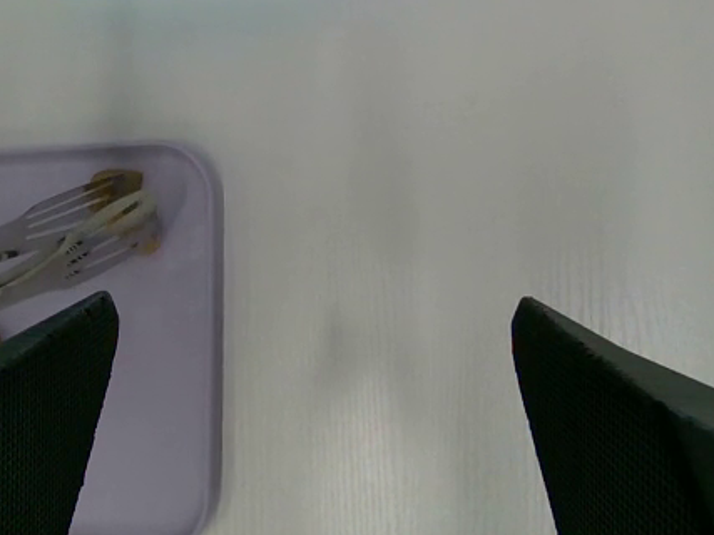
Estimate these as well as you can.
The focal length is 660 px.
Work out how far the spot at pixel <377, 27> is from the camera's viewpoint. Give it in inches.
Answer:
13.9 inches.
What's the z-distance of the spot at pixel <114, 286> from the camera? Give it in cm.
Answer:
35.5 centimetres.
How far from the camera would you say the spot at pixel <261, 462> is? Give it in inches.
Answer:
13.4 inches.
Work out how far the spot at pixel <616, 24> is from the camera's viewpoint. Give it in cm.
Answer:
33.9 centimetres.
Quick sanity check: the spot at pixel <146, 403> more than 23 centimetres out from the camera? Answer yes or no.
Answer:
Yes.
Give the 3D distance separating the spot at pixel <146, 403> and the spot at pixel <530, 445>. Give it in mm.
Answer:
198 millimetres.
